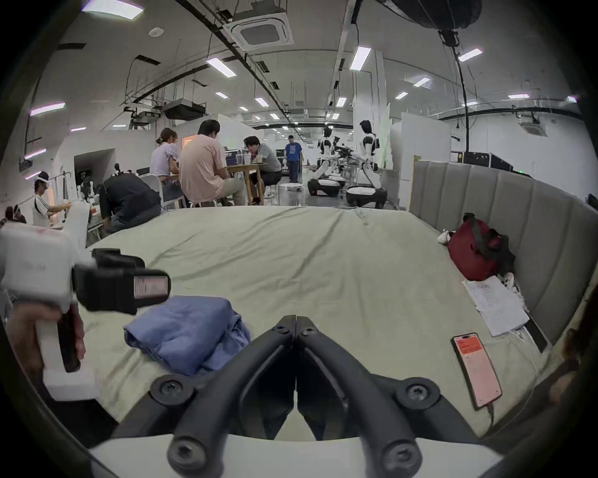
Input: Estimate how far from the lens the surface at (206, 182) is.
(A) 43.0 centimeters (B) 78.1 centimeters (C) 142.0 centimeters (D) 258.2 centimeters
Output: (C)
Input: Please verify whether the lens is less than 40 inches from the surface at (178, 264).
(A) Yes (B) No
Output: (A)
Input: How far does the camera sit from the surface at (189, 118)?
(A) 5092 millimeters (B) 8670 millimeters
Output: (A)
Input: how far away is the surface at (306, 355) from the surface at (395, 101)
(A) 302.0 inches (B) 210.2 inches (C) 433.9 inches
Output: (A)
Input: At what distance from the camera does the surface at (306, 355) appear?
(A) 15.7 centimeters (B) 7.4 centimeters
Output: (B)
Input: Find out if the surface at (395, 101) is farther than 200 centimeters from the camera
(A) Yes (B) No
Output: (A)
